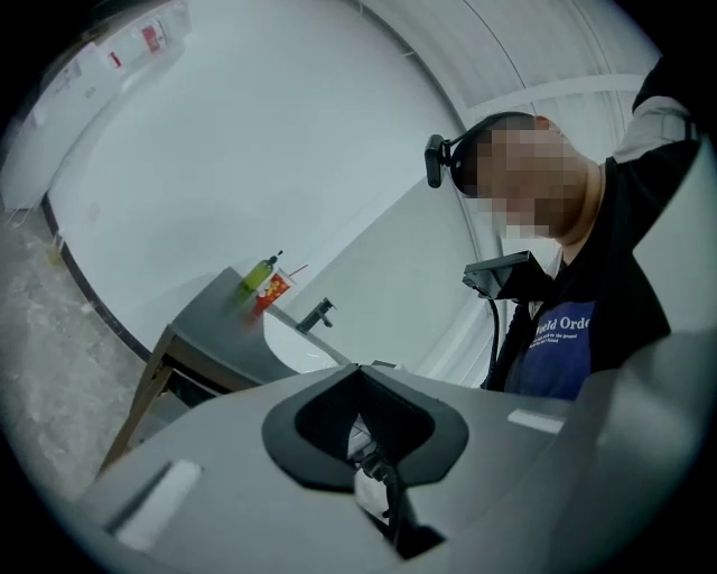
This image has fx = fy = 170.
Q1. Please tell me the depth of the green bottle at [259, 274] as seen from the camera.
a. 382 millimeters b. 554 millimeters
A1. b.

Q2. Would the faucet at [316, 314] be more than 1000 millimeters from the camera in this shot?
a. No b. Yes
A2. a.

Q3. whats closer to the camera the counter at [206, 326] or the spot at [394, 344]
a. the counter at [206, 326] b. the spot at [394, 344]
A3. a.

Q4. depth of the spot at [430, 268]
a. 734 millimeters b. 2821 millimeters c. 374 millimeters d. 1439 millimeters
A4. d.

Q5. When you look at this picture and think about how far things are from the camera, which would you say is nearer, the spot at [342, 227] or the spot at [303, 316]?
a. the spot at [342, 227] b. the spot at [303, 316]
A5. a.

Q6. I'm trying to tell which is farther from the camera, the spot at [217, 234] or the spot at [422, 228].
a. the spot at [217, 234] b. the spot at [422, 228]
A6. b.

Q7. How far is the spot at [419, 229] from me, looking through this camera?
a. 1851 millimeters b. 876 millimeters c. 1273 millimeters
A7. c.

